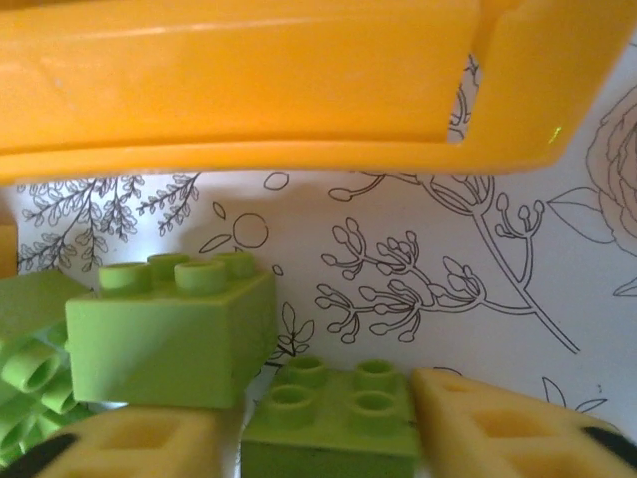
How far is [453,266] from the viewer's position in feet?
0.295

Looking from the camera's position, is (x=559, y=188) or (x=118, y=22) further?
(x=559, y=188)

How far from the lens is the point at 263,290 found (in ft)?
0.285

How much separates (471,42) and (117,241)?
0.309 ft

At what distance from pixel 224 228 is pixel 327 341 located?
0.124 ft

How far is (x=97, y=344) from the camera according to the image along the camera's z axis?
0.231 ft

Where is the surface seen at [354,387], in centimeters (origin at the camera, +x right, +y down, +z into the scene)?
(0.8, 3.4, 8.8)

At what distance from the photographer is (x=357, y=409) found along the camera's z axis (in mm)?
73

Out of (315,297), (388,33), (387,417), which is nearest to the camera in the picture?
(388,33)

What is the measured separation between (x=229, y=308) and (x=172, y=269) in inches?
0.95

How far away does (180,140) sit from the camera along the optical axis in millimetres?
61

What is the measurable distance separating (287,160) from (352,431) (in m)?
0.051

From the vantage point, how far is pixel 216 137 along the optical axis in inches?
2.35

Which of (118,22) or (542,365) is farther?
(542,365)

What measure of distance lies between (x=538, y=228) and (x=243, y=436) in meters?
0.075

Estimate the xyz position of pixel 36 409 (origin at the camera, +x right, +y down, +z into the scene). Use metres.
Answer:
(-0.063, 0.038, 0.087)

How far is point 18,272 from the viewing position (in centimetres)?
10.8

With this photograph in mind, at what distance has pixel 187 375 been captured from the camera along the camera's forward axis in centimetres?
6.9

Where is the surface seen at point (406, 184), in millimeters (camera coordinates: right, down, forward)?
(20, -13, 90)

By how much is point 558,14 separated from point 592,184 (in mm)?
56

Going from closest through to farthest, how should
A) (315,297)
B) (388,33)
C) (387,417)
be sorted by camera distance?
1. (388,33)
2. (387,417)
3. (315,297)

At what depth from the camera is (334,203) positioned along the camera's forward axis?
0.093m

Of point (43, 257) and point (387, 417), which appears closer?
point (387, 417)
